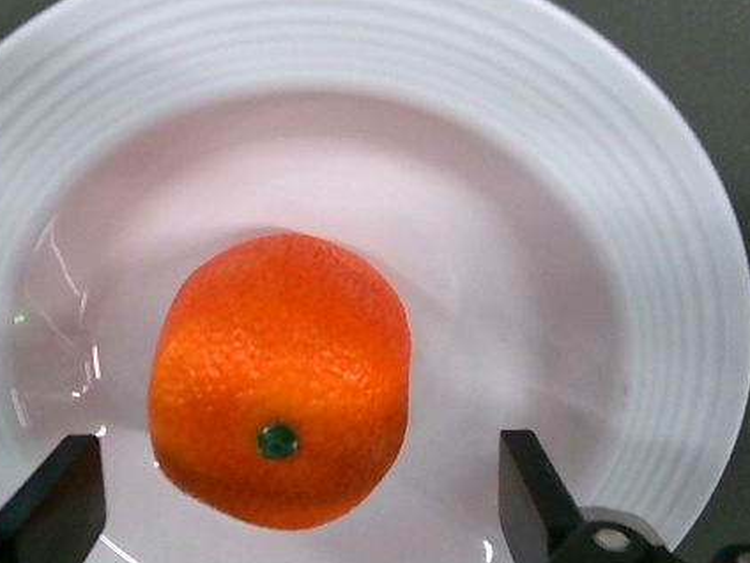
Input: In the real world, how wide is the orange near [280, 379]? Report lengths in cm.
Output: About 5.6 centimetres, judging by the image.
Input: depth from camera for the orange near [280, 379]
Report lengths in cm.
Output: That's 13.5 centimetres.
